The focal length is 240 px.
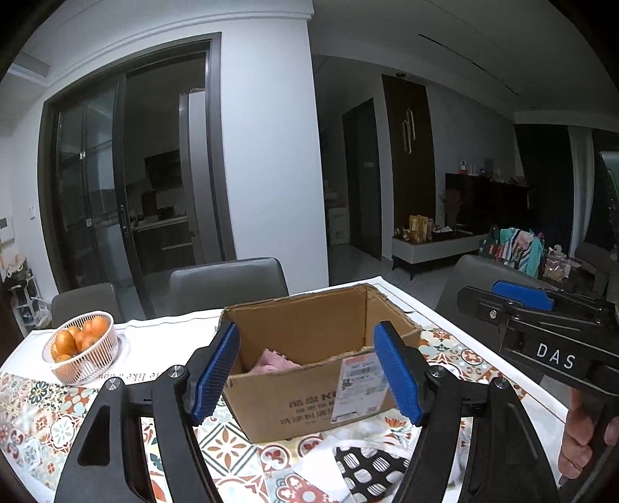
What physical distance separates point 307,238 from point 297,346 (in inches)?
46.24

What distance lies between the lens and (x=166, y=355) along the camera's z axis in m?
0.441

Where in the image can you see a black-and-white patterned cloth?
(368, 466)

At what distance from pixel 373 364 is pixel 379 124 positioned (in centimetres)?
282.2

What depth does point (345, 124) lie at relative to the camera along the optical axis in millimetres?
3089

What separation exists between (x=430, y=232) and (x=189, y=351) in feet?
8.305

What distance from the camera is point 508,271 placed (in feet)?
1.341

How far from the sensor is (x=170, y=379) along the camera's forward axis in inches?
2.72

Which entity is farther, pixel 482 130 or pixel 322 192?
pixel 482 130

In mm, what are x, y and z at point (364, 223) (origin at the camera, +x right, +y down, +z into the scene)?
(819, -559, 3272)

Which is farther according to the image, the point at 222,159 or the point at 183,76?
the point at 183,76

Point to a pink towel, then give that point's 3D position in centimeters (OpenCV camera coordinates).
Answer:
(277,360), at (-4.6, 15.0, 34.5)

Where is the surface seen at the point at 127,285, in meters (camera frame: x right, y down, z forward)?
(-1.303, 0.160, 1.369)

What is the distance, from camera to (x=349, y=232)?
3.730m

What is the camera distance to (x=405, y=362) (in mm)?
83

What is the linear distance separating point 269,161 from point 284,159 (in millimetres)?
90

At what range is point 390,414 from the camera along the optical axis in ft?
0.937

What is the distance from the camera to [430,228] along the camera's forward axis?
2336 mm

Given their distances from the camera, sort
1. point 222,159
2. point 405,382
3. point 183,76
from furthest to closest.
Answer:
point 183,76 > point 222,159 > point 405,382

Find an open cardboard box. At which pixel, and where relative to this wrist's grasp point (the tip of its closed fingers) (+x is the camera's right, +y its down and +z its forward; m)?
[310,391], offset (0.004, 0.103, 0.100)
